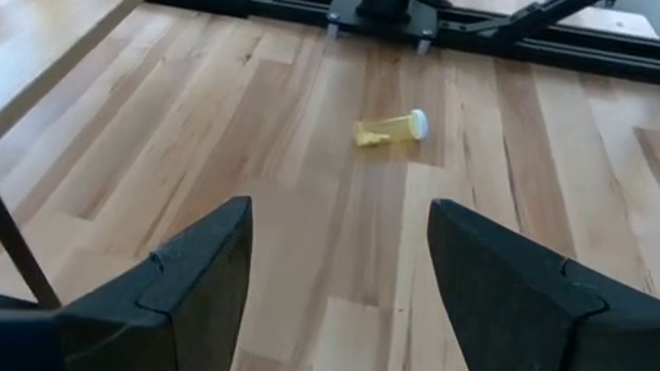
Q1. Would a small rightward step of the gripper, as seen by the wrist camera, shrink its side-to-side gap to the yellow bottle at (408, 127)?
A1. yes

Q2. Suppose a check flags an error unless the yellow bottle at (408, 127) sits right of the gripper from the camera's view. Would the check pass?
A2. yes

